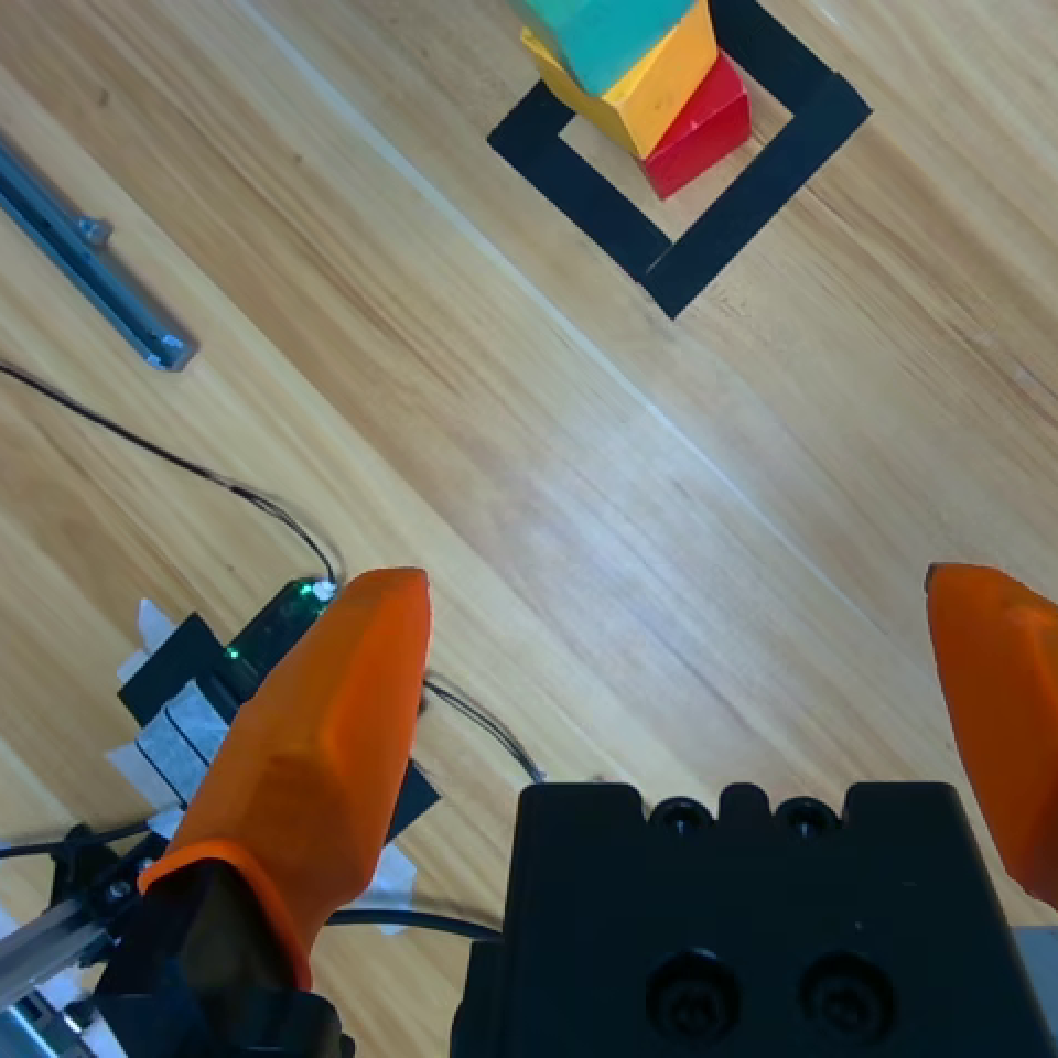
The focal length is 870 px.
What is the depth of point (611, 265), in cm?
32.8
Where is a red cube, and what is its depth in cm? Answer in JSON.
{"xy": [713, 126], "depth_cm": 28.6}
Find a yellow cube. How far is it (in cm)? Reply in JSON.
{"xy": [638, 109], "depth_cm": 25.5}
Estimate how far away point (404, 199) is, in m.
0.339
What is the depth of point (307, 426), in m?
0.354
